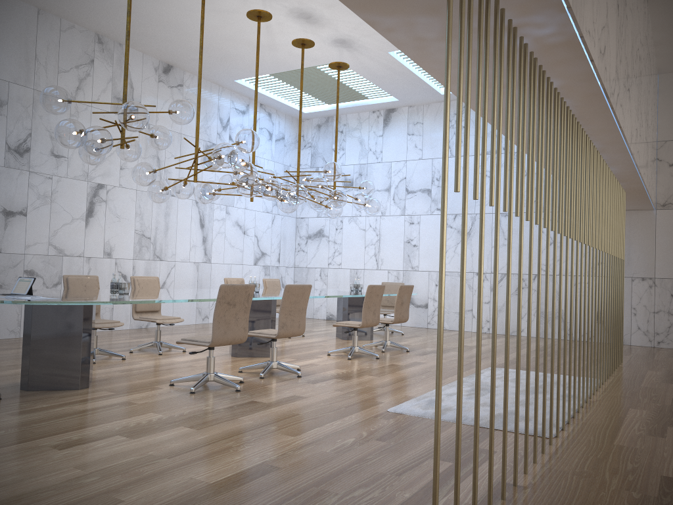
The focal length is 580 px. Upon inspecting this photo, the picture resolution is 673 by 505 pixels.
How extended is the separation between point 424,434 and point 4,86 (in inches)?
310

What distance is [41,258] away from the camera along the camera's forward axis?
8965mm

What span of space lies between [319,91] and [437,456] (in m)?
11.5

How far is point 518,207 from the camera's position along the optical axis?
315 centimetres

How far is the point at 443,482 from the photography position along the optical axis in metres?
3.20

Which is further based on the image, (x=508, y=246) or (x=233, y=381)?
(x=233, y=381)

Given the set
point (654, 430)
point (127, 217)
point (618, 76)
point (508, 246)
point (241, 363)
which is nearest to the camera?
point (508, 246)

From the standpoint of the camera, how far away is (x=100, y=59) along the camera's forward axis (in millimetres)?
9815

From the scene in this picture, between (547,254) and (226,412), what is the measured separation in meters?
2.69

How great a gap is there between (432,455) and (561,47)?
2.60m

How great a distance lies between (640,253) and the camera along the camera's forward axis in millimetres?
10723

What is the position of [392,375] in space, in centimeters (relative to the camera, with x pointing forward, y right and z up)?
(656, 63, -139)

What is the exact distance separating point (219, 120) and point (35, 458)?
9827 millimetres

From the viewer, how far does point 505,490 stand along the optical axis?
2.97 metres

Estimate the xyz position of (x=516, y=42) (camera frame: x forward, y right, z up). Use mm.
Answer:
(3061, 948, 1103)

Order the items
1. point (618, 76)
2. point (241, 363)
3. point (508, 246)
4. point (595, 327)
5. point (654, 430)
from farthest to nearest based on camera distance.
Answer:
1. point (241, 363)
2. point (595, 327)
3. point (618, 76)
4. point (654, 430)
5. point (508, 246)

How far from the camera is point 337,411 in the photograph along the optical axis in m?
4.74

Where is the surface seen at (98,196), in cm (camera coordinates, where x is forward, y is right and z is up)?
(981, -401, 93)

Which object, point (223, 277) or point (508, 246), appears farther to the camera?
point (223, 277)

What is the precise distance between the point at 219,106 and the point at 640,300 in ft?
29.9

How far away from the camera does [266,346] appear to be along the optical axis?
7613mm

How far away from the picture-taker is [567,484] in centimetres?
324

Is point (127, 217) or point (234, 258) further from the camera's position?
point (234, 258)
